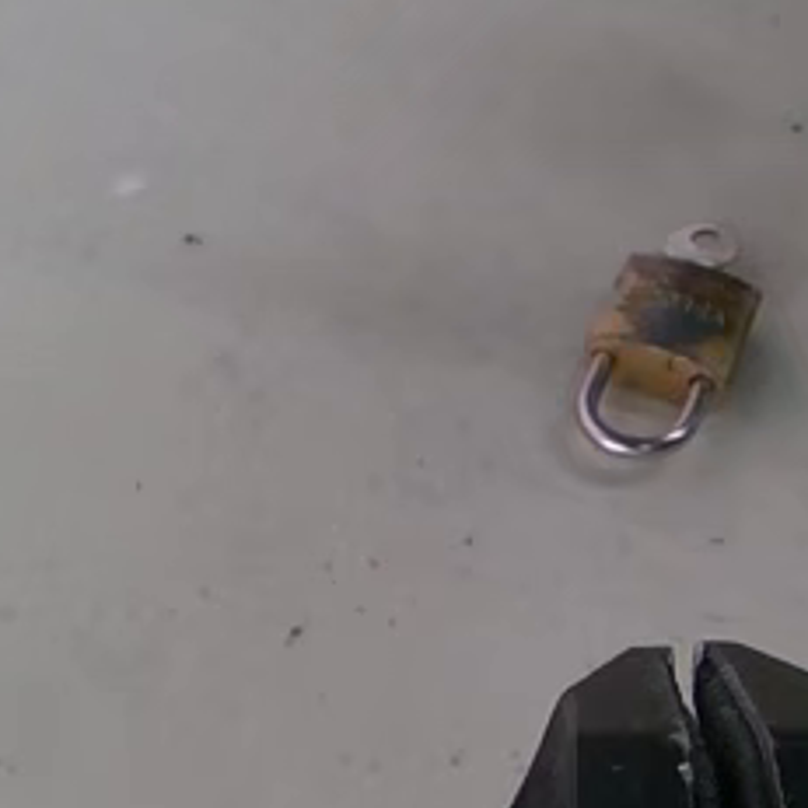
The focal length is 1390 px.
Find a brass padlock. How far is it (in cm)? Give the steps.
Position in the image: (669, 337)
Opposite edges: (607, 310), (730, 378)
Span in pixels = √((730 - 607)² + (378 - 310)²) = 141 px
True span ≈ 2.3 cm
Distance = focal length × true span / span in pixels = 1390 × 2.3 / 141 = 22.7 cm
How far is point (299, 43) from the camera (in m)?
0.291
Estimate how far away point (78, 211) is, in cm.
25.6
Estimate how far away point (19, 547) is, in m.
0.208
